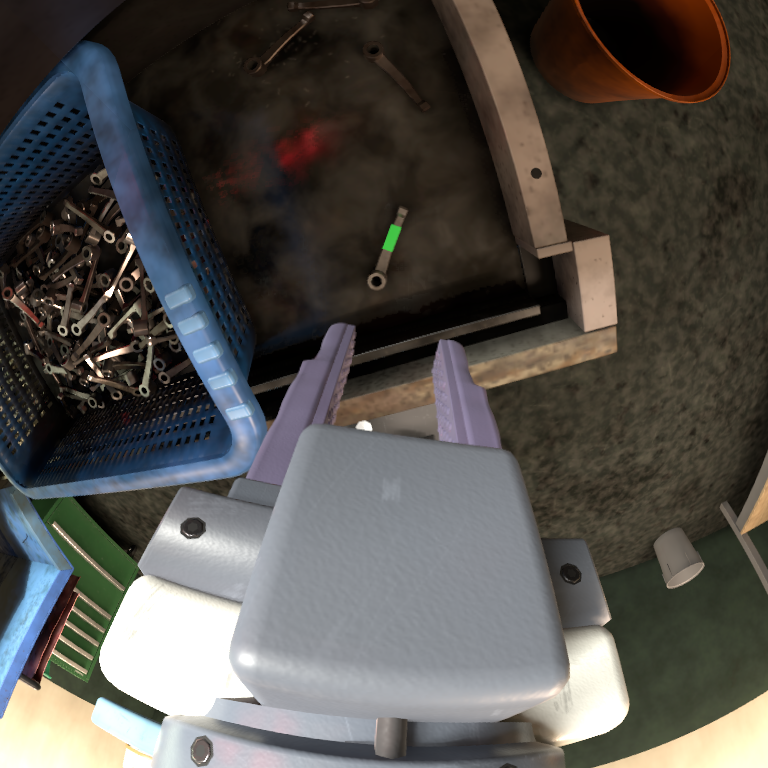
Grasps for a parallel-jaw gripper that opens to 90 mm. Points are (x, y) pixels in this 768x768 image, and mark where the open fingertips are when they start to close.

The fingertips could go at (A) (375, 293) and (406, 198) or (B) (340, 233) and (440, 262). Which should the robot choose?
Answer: A

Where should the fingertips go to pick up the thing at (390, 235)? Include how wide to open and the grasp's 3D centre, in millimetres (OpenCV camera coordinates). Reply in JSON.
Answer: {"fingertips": [[370, 293], [409, 197]], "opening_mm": 90, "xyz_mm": [5, -115, 300]}

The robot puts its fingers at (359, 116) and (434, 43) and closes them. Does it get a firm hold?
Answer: No

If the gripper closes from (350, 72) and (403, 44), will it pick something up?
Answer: Yes

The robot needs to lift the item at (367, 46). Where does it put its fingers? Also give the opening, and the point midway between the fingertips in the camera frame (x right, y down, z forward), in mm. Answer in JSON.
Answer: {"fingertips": [[373, 38], [389, 98]], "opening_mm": 57, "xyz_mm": [-2, -247, 221]}

